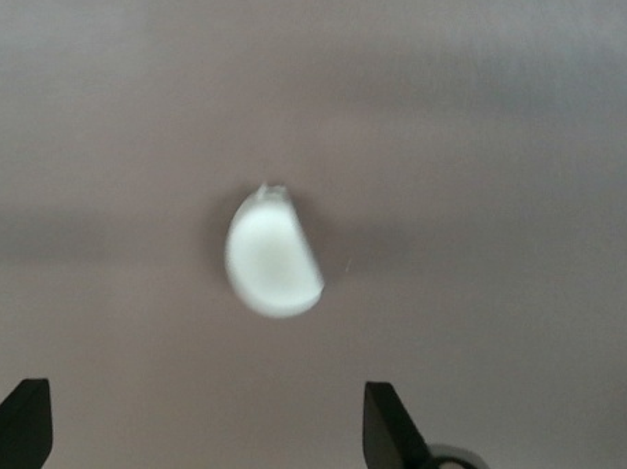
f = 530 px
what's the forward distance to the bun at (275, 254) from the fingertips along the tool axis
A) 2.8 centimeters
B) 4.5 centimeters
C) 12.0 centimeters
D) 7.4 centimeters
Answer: C) 12.0 centimeters
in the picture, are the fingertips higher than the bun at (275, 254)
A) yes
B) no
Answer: B) no
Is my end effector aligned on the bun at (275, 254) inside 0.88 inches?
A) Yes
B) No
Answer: B) No
